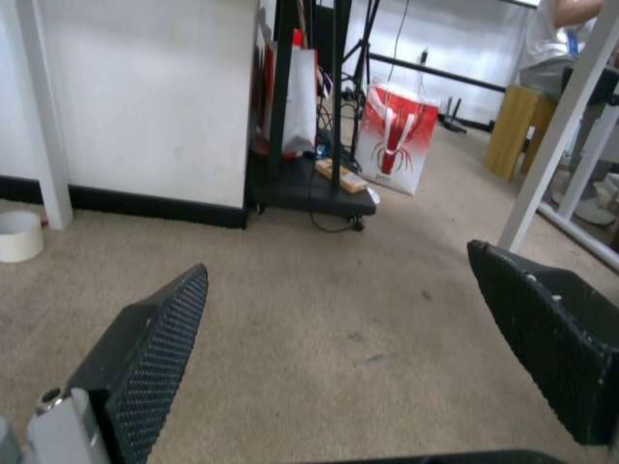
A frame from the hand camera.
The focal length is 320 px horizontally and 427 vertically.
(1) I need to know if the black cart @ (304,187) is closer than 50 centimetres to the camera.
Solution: No
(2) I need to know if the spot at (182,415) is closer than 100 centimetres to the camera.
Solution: Yes
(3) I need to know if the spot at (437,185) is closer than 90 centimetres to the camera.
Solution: No
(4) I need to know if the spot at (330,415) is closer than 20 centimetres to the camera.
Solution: No
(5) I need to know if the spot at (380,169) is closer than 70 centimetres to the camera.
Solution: No
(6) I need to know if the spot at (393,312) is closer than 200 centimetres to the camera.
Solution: Yes
